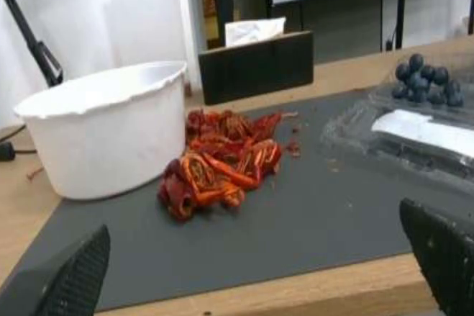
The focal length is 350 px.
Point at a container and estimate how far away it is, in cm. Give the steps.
Pixel: (107, 130)
Edges: (38, 153), (183, 111)
Apparent size = √((183 − 38)² + (153 − 111)²) = 151 px
Physical size ≈ 18.3 cm
Distance = focal length × physical size / apparent size = 350 × 18.3 / 151 = 42.4 cm
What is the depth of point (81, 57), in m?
0.847
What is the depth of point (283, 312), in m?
0.247
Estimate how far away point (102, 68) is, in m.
0.856
